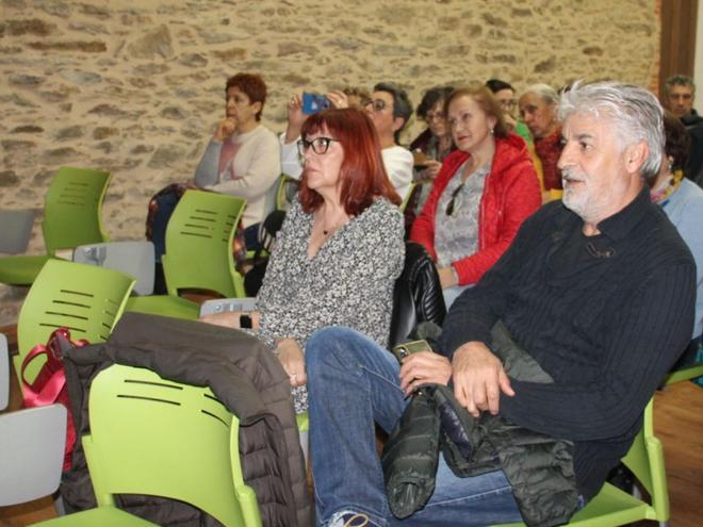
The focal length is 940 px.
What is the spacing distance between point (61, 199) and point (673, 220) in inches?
132

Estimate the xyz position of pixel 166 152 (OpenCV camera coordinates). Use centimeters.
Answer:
(-122, -73, 628)

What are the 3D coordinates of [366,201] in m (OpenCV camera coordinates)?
(0.05, -0.18, 2.77)

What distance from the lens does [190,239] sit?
13.1 feet

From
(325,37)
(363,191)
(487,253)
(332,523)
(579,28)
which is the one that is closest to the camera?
(332,523)

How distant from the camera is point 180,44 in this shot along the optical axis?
6202mm

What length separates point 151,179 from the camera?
627 centimetres

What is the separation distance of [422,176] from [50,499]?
9.34 ft

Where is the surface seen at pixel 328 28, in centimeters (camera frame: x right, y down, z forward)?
(-17, -171, 684)

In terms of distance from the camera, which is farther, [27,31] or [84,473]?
[27,31]

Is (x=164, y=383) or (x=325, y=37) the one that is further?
(x=325, y=37)

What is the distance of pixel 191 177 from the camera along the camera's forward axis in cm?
640

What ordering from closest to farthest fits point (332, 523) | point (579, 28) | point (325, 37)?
1. point (332, 523)
2. point (325, 37)
3. point (579, 28)

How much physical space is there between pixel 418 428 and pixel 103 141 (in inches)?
182

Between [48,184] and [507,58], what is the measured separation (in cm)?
401

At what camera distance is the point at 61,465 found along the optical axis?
2.13 meters

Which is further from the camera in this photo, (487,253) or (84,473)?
(487,253)

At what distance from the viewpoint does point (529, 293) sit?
2.17 m

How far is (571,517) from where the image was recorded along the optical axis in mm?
1959

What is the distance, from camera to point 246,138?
547 centimetres

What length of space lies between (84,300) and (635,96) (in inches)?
65.7

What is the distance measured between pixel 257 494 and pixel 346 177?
116 centimetres

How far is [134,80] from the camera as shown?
607 cm
